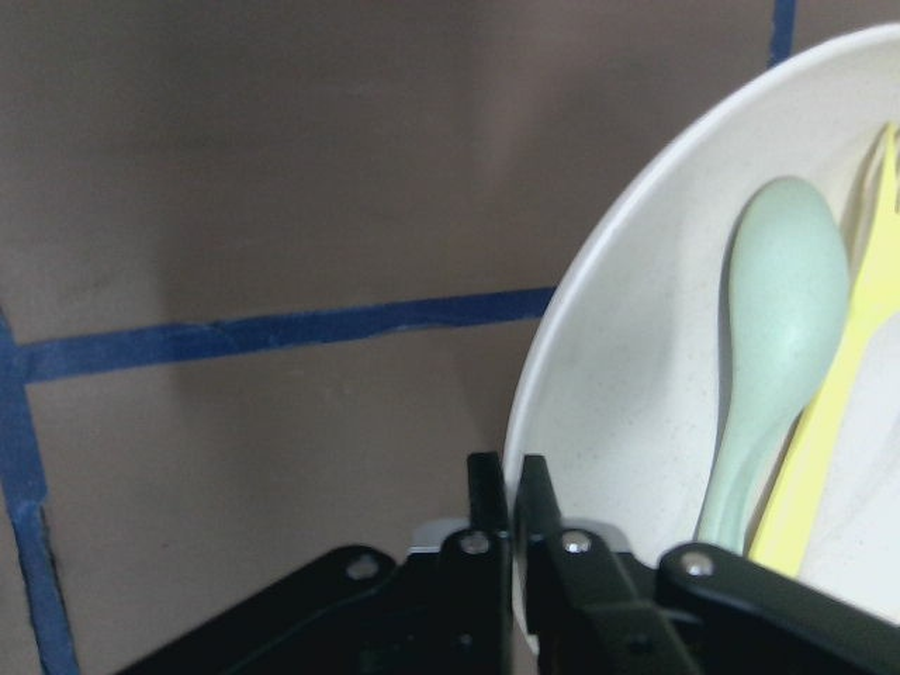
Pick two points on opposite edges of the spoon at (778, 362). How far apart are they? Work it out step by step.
Actual size ≈ 8.7 cm
Endpoints: (764, 484), (801, 181)
Size in the image = √((801 - 764)² + (484 - 181)²) = 305 px
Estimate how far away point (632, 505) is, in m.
0.184
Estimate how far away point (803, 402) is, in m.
0.175
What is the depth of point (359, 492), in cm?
20.8
